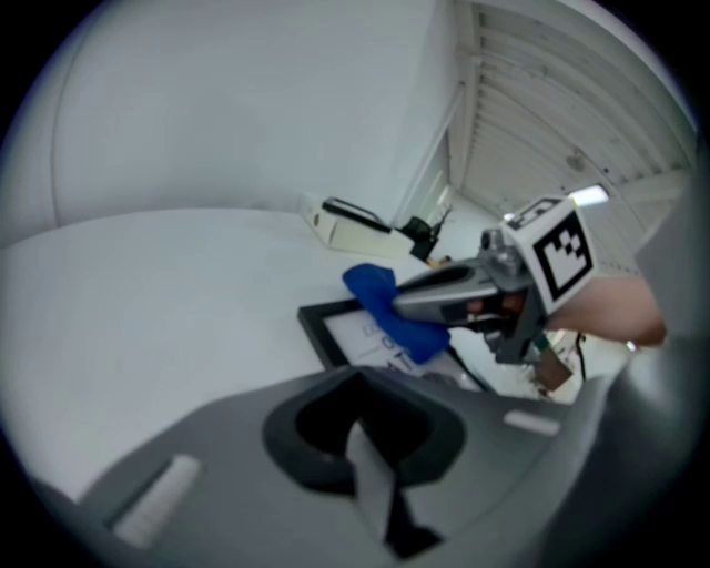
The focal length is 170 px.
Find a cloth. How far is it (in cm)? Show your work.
Position in the image: (383, 302)
Endpoints: (354, 266), (438, 354)
Apparent size = √((438 − 354)² + (354 − 266)²) = 122 px
Actual size ≈ 13.4 cm
Depth = focal length × actual size ÷ apparent size = 170 × 13.4 ÷ 122 = 18.7 cm
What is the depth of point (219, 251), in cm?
18.3
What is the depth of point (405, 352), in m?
0.156
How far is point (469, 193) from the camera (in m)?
3.539
